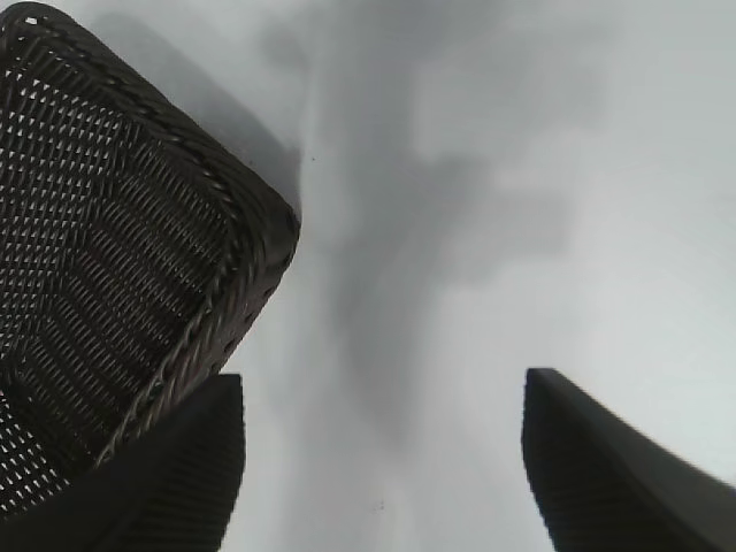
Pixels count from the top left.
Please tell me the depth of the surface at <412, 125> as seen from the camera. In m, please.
0.30 meters
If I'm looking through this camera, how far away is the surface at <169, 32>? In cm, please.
37 centimeters
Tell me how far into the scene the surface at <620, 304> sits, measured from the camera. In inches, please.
10 inches
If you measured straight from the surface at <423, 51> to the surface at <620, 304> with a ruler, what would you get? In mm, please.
158 millimeters
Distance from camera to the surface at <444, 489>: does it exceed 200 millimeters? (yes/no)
yes
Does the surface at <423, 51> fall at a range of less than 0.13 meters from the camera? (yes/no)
no
